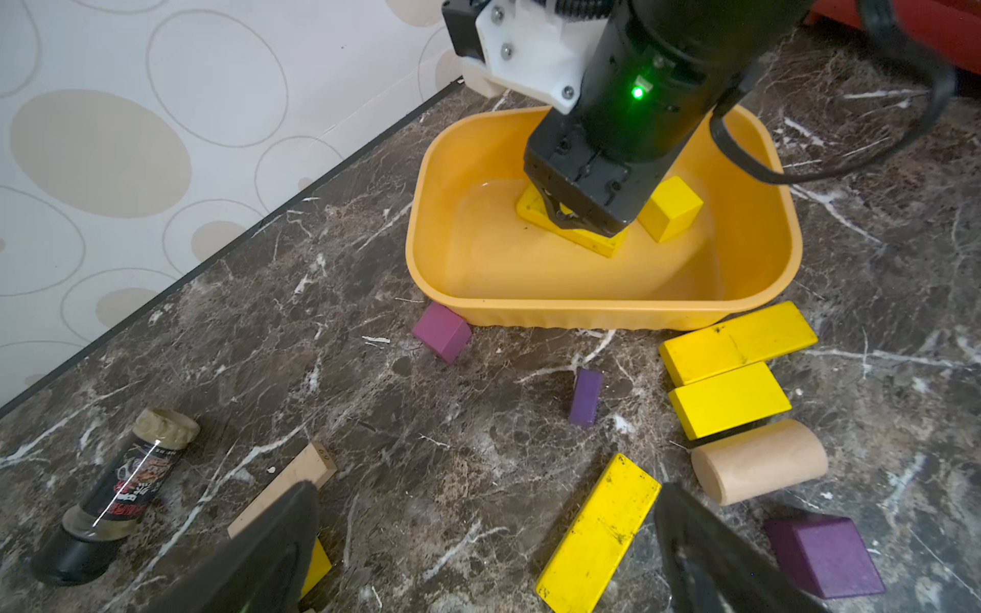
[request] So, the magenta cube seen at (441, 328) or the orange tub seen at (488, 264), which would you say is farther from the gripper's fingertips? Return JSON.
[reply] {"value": "orange tub"}
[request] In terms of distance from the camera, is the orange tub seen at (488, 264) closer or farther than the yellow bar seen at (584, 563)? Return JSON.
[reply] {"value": "farther"}
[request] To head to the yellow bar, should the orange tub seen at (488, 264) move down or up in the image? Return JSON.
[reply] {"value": "down"}
